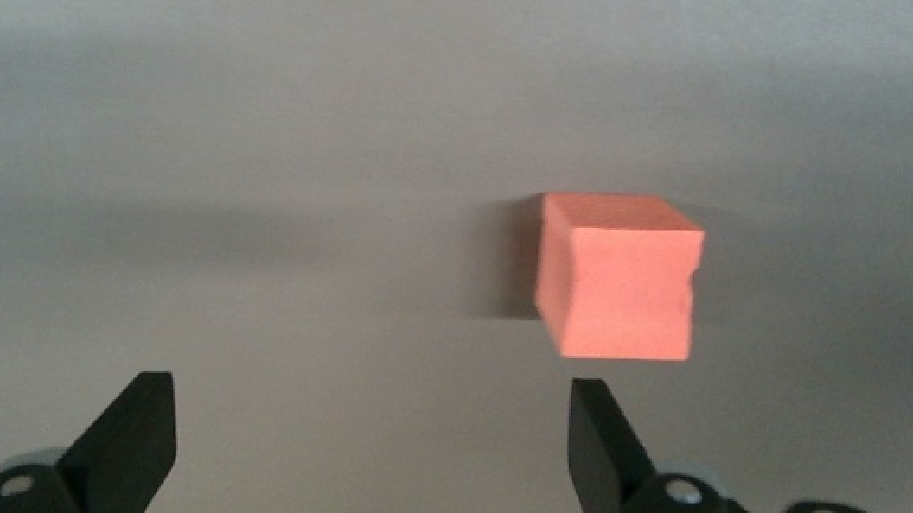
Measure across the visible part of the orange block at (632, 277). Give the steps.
Physical size ≈ 7.7 cm
Opposite edges: (537, 274), (692, 280)
Size in pixels = √((692 - 537)² + (280 - 274)²) = 155 px
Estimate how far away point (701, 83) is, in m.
0.335
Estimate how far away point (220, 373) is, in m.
0.368
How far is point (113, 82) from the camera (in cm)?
33.3
